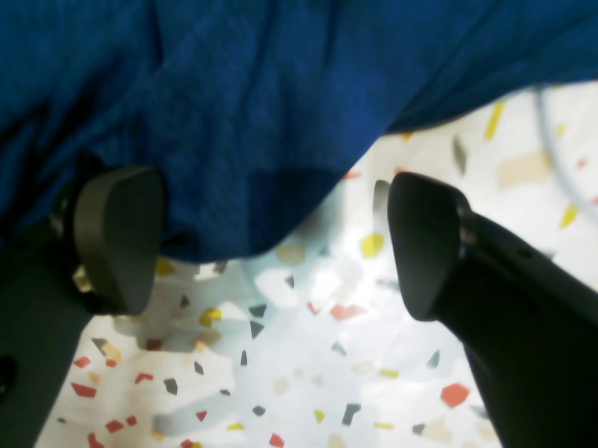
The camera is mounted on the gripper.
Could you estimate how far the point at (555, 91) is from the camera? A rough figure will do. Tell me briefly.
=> Roughly 13 centimetres.
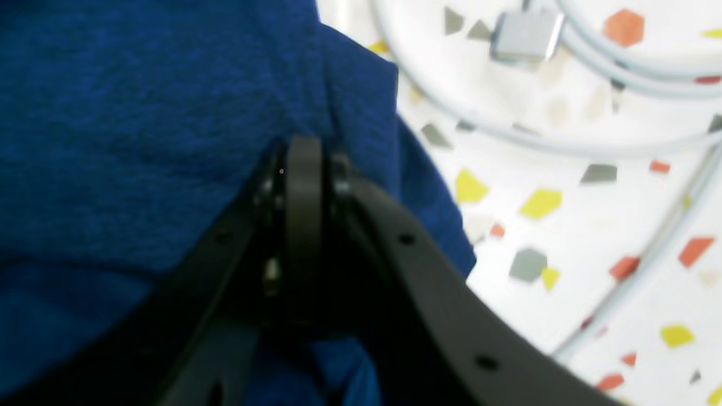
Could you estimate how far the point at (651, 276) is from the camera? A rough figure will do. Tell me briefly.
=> Roughly 17 centimetres.
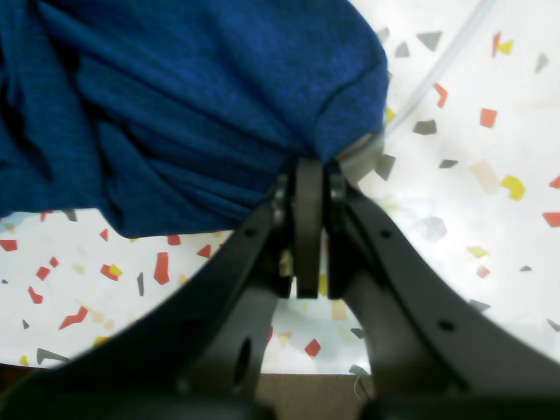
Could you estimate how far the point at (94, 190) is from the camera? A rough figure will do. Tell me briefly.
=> Roughly 15 centimetres.
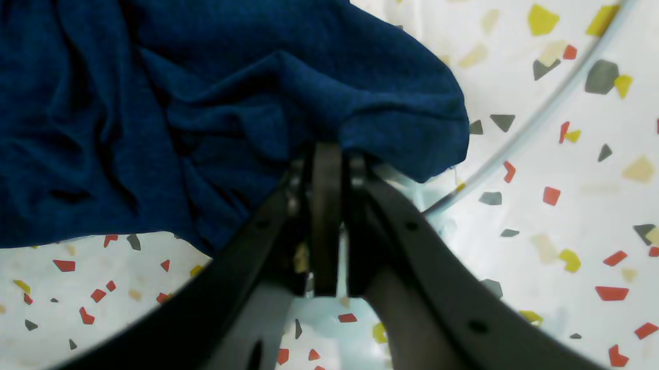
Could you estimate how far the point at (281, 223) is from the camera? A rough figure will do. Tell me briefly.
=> Roughly 8 centimetres.
